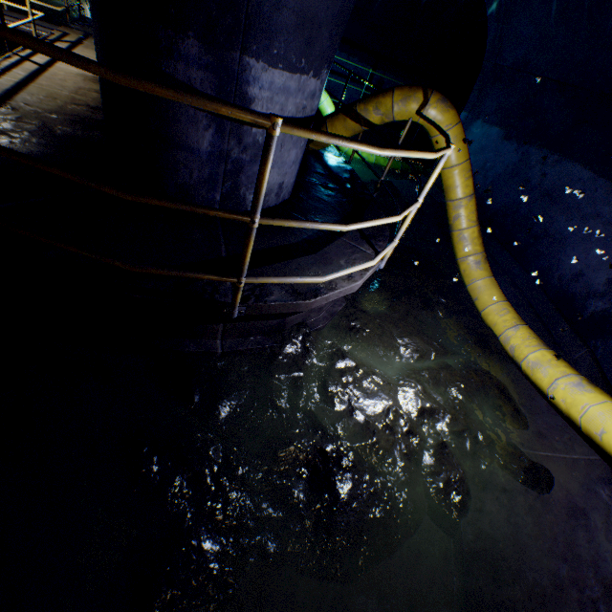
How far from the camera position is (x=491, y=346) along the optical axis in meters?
4.18

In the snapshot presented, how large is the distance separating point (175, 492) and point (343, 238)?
9.25ft

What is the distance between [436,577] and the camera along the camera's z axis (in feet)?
7.46

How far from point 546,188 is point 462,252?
233cm

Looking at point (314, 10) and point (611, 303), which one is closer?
point (314, 10)

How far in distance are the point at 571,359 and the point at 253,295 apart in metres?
4.48

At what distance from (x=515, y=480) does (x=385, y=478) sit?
1.38 metres

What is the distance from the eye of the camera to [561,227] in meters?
5.02

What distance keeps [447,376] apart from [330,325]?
1.42m

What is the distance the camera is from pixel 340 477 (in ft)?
7.40

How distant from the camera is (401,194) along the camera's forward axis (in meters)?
7.99

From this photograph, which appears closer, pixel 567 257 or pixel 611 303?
pixel 611 303

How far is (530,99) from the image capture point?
580 centimetres

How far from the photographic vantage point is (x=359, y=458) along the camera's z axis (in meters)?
2.54

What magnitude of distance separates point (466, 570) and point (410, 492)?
0.58 m

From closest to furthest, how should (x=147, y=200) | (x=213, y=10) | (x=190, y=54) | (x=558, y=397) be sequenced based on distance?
(x=147, y=200), (x=213, y=10), (x=190, y=54), (x=558, y=397)

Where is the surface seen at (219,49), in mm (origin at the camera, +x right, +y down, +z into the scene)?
(-635, -1883, 2244)

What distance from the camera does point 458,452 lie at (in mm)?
2912

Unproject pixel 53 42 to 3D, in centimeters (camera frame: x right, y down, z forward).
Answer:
(-449, -468, 543)

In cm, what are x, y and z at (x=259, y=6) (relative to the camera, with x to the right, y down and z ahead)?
(-32, -208, 212)

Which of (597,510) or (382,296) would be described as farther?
(382,296)

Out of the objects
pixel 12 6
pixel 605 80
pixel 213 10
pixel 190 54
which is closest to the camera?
pixel 213 10

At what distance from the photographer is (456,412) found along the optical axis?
3182mm
